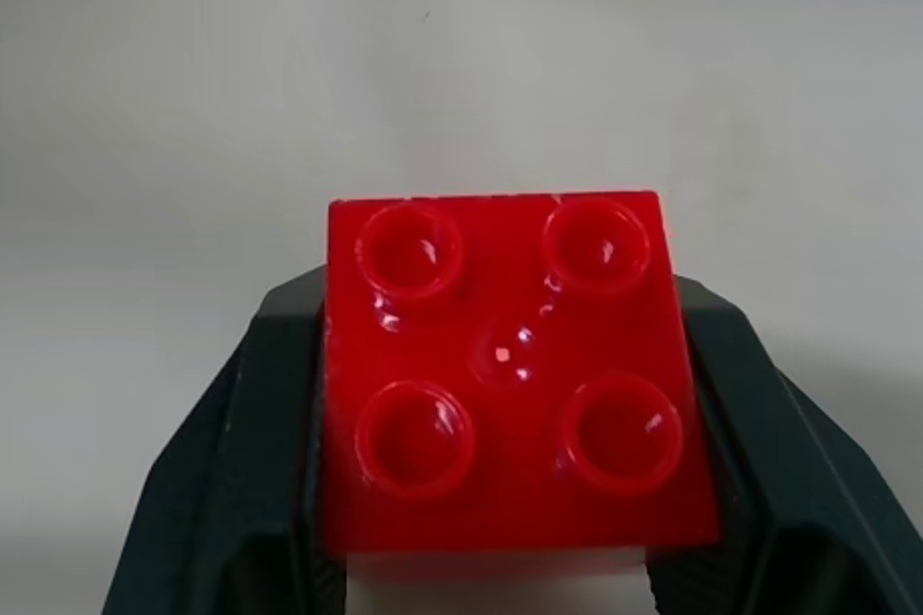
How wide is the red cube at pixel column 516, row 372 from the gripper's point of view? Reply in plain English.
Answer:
Edge to edge, the red cube at pixel column 516, row 372 spans 3.2 cm.
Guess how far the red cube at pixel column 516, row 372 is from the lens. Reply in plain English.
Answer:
The range from the camera to the red cube at pixel column 516, row 372 is 6.8 cm.
